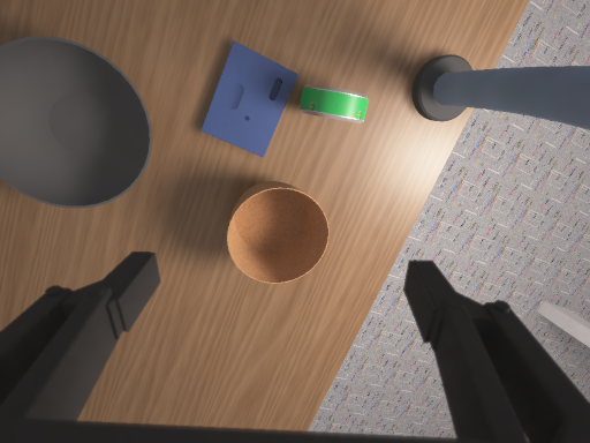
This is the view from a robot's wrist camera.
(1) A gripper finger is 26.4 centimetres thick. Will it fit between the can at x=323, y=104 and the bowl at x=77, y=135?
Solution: no
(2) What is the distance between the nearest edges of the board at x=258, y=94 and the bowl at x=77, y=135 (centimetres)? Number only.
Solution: 6.5
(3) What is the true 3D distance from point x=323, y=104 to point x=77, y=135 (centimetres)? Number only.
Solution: 31.2
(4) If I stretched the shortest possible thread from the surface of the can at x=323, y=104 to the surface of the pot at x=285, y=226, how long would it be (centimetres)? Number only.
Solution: 9.2
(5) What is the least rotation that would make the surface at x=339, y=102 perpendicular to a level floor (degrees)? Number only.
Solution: 81
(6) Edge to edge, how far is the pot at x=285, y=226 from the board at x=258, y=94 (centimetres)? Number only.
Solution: 3.4
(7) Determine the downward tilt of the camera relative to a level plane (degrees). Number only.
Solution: 68
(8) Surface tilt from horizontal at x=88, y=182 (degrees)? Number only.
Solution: 46
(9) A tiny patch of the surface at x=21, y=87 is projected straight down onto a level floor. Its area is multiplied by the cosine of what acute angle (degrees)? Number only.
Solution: 44
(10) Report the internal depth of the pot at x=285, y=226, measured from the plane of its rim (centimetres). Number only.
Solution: 8.1
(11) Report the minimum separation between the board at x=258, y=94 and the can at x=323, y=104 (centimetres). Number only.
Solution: 1.6
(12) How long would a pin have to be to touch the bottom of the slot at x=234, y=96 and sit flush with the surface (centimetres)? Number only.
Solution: 0.3
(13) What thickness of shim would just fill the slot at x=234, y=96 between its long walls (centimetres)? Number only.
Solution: 1.6
